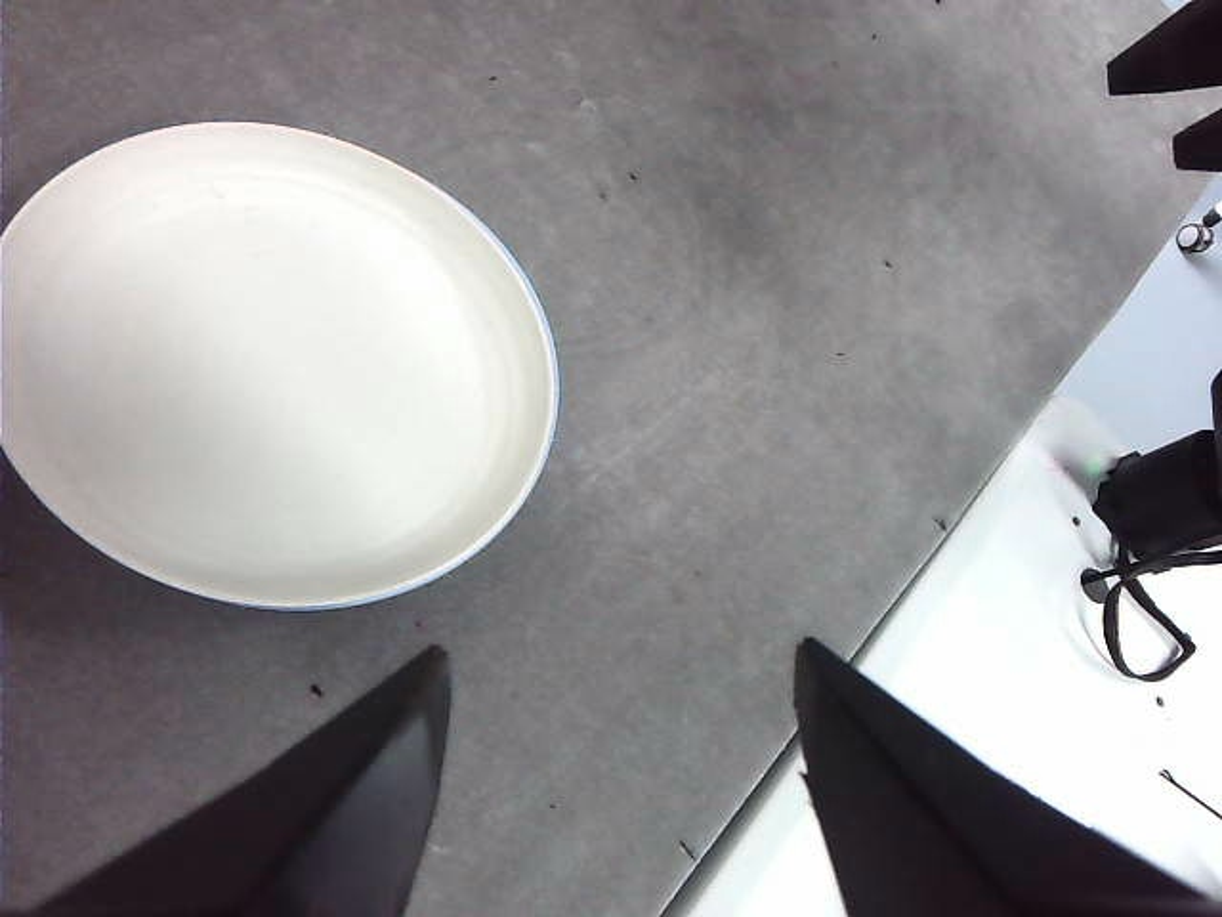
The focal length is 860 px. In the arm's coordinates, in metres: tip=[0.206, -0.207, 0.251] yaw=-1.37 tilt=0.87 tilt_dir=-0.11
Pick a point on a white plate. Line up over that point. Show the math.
White plate: at (270, 365)
Spot straight below the gripper: (419, 807)
Offset right in the image ≈ -0.076 m
Offset up in the image ≈ 0.157 m
Image right, in the arm's axes = (cos(yaw), sin(yaw)) = (cos(-1.37), sin(-1.37)) = (0.199, -0.980)
Image up, in the arm's axes = (-sin(yaw), cos(yaw)) = (0.980, 0.199)
Move = offset right × image right + offset up × image up = -0.076 × (0.199, -0.980) + 0.157 × (0.980, 0.199) = (0.139, 0.106) m
New position = tip + move = (0.206, -0.207) + (0.139, 0.106) = (0.345, -0.101) m
Distance to move = √(0.139² + 0.106²) = 0.175 m
Lined up before the move (within 0.02 m)? 0.175 ≥ 0.02, so no
